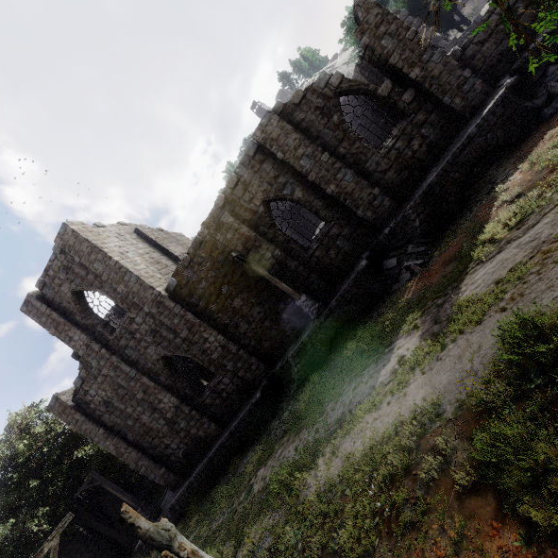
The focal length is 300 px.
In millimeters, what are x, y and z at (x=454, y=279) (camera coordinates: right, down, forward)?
(4914, 31, 8529)

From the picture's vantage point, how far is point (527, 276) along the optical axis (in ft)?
20.6

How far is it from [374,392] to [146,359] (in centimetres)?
1291

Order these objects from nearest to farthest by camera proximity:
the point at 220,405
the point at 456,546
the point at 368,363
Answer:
the point at 456,546 < the point at 368,363 < the point at 220,405

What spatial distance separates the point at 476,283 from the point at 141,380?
1627 centimetres

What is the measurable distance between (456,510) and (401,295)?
7.30 metres

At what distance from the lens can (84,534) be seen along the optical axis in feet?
73.9

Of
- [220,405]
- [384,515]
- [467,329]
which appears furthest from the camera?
[220,405]

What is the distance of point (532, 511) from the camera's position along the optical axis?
12.2 ft

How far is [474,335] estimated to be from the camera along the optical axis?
6.44m

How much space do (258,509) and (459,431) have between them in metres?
7.09

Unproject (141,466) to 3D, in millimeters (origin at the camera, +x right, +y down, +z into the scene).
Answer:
(-8348, 11363, 17936)

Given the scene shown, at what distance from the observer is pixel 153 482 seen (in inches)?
1091

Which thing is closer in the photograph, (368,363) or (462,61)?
(368,363)

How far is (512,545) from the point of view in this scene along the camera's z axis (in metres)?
3.68

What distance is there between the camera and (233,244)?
14388 millimetres

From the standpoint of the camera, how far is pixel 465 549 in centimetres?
403

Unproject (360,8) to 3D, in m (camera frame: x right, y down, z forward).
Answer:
(3.13, -10.44, 11.94)

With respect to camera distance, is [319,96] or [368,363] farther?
[319,96]

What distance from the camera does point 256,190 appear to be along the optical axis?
46.1 ft

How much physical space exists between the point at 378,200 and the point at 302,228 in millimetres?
15214

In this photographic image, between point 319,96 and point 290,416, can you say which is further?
point 319,96

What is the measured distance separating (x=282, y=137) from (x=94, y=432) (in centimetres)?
1945
